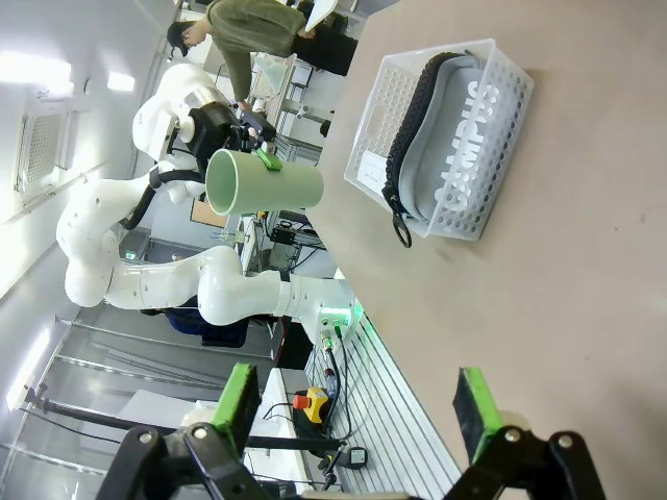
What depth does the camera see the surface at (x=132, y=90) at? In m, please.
4.30
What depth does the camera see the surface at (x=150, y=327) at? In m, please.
3.80
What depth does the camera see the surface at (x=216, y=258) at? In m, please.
0.91
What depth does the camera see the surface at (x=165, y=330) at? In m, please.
3.84
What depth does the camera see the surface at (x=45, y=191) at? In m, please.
2.96
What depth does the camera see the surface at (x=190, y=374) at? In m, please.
3.49
